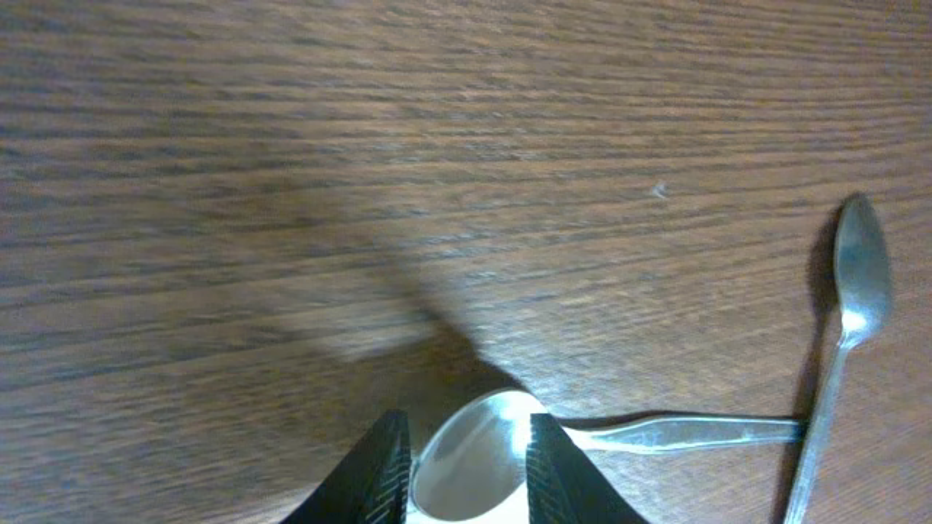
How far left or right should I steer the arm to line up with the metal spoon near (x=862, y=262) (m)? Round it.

right: 0.13 m

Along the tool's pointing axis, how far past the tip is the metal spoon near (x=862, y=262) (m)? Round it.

roughly 0.07 m

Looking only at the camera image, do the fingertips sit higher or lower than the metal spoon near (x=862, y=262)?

lower

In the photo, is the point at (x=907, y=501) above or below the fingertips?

below

